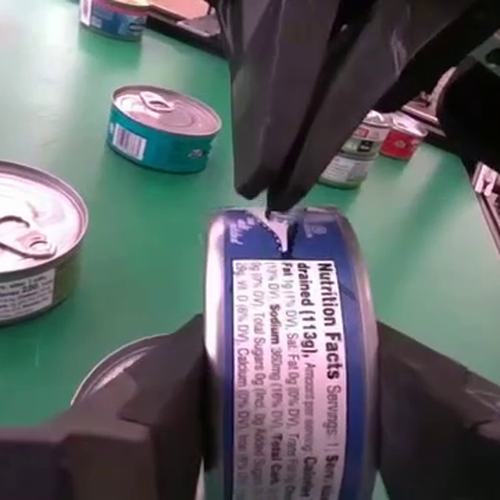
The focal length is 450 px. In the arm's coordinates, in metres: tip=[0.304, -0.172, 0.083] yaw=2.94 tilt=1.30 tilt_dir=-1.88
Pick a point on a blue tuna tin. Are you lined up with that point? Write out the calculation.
Blue tuna tin: at (289, 353)
Going straight down, the gripper lands at: (283, 332)
Offset right in the image ≈ -0.008 m
Offset up in the image ≈ -0.021 m
Image right, in the arm's axes = (cos(yaw), sin(yaw)) = (cos(2.94), sin(2.94)) = (-0.980, 0.200)
Image up, in the arm's axes = (-sin(yaw), cos(yaw)) = (-0.200, -0.980)
Move = offset right × image right + offset up × image up = -0.008 × (-0.980, 0.200) + (-0.021) × (-0.200, -0.980) = (0.012, 0.019) m
Goal = tip + move = (0.304, -0.172) + (0.012, 0.019) = (0.316, -0.153) m
Distance to move = √(0.012² + 0.019²) = 0.022 m
Lined up (within 0.02 m)? 0.022 ≥ 0.02, so no
